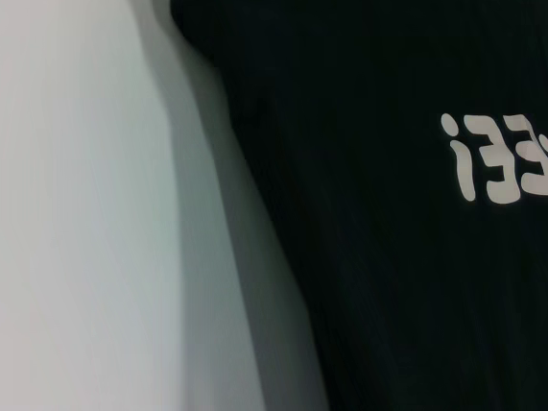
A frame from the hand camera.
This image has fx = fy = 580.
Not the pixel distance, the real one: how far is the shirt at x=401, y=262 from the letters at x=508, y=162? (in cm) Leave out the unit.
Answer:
13
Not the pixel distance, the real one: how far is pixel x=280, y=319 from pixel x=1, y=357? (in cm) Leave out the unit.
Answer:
10
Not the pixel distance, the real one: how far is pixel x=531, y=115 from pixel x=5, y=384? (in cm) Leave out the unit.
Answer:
35
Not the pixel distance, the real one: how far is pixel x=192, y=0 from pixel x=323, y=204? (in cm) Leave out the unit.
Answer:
10
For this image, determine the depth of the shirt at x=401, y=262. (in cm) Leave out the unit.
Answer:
26
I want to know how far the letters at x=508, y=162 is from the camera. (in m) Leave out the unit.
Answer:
0.35
